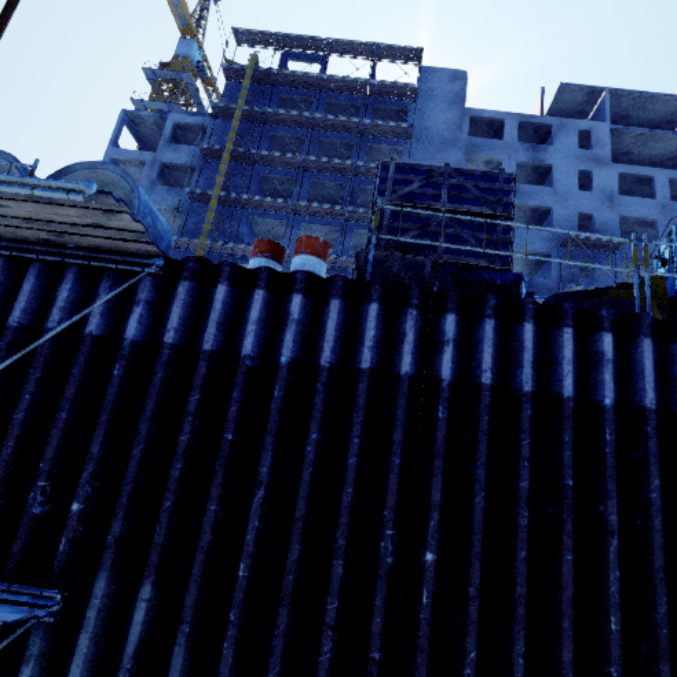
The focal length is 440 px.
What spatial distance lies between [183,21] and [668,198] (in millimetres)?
56398

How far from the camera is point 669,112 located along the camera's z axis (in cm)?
3748

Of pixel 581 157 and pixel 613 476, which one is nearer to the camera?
pixel 613 476

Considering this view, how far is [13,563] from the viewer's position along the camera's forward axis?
4975 millimetres

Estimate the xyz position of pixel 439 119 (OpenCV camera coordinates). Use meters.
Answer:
(8.46, -18.06, 36.44)

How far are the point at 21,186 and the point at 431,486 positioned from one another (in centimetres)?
535

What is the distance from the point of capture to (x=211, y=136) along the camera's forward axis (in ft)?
122

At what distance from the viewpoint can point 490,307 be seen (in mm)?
5584

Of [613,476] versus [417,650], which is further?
[613,476]

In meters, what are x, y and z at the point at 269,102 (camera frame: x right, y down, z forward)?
(-5.57, -19.42, 37.58)

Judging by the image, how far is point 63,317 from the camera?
5.94m

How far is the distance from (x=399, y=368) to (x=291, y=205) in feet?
95.4

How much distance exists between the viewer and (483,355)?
17.7ft

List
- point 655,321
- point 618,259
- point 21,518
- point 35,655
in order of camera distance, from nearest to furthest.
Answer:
point 35,655
point 21,518
point 655,321
point 618,259

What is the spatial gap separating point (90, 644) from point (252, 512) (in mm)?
2048

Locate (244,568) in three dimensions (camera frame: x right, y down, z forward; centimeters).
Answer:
(-101, 251, 479)

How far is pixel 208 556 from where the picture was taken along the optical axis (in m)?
4.88

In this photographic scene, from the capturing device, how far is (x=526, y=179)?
3720cm

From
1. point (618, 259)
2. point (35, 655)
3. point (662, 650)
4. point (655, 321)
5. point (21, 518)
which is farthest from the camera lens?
point (618, 259)

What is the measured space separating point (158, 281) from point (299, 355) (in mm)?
2162

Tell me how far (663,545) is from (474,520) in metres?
2.12

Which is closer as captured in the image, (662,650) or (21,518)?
(662,650)

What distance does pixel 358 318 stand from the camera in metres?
5.77
